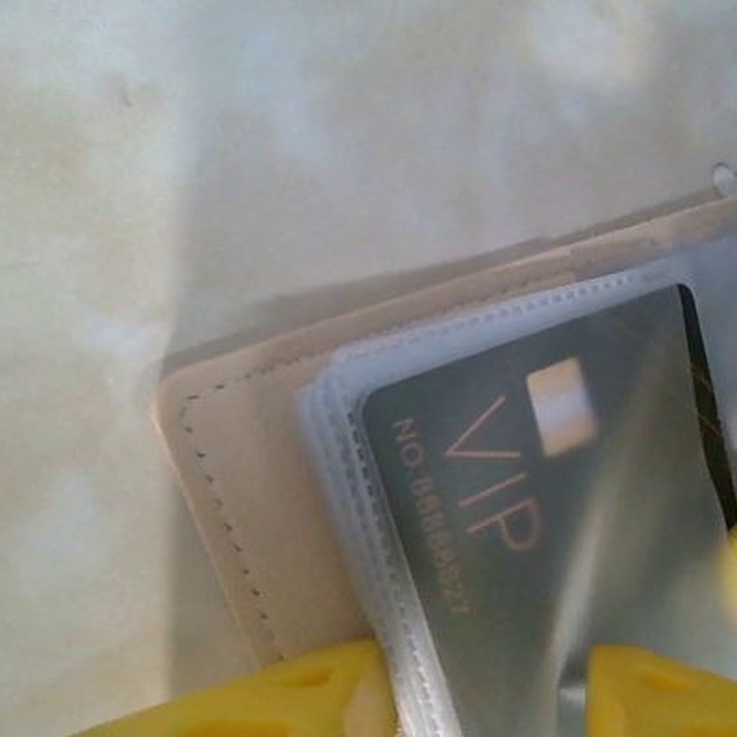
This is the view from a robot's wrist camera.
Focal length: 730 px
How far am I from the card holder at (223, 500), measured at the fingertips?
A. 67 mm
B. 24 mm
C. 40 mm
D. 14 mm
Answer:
C
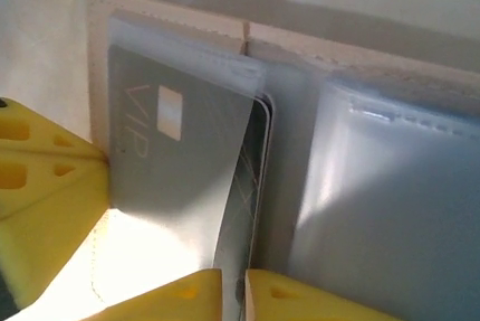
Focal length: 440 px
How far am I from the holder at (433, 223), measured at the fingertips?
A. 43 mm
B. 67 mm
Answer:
A
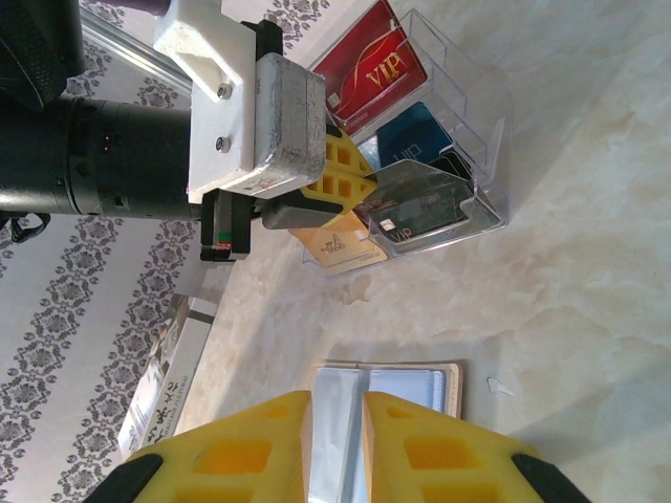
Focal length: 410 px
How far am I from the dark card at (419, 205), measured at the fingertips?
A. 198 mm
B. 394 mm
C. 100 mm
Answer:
A
